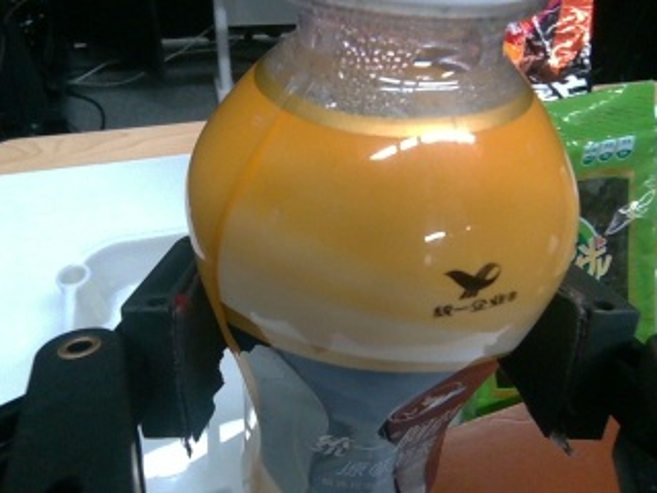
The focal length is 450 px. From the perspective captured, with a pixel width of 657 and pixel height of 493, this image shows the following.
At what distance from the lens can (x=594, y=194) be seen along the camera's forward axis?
0.209 m

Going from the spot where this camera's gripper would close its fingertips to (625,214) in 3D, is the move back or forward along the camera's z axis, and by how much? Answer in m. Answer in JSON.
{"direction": "forward", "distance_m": 0.103}

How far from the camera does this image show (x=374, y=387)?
70 millimetres

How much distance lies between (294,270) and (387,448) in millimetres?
43

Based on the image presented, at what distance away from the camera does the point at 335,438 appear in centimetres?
8.1

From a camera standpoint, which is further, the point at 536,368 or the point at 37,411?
the point at 536,368

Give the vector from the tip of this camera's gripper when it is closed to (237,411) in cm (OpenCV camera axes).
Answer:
(-5.2, 7.5, 10.5)

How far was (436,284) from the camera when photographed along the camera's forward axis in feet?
0.199

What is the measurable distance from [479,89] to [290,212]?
3.1 cm

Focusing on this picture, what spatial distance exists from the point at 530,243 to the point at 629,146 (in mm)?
185

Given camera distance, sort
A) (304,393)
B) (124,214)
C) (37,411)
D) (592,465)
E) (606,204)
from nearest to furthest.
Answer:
1. (37,411)
2. (304,393)
3. (592,465)
4. (606,204)
5. (124,214)

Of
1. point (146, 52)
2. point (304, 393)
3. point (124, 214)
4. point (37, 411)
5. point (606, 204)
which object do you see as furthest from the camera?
point (146, 52)

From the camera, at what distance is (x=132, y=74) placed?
168.7 cm

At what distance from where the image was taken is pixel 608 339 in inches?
2.95

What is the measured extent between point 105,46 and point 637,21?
1698mm

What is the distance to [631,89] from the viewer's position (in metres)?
0.210

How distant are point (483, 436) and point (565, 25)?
0.701 ft

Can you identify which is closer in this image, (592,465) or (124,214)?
(592,465)

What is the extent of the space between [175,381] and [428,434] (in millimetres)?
47

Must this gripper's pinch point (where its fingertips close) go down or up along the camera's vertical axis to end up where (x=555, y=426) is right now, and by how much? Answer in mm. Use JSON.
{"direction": "down", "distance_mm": 26}

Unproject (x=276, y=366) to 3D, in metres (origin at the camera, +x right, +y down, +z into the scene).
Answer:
(-0.009, 0.020, 0.074)

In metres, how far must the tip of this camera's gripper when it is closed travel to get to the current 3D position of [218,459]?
0.139

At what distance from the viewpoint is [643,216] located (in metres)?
0.218

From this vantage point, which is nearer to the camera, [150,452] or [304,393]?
[304,393]

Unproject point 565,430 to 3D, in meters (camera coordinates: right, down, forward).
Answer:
(0.043, 0.033, 0.082)

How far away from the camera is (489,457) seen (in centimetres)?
16.0

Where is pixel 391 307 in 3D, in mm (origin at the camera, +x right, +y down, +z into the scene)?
(9, 8, 61)
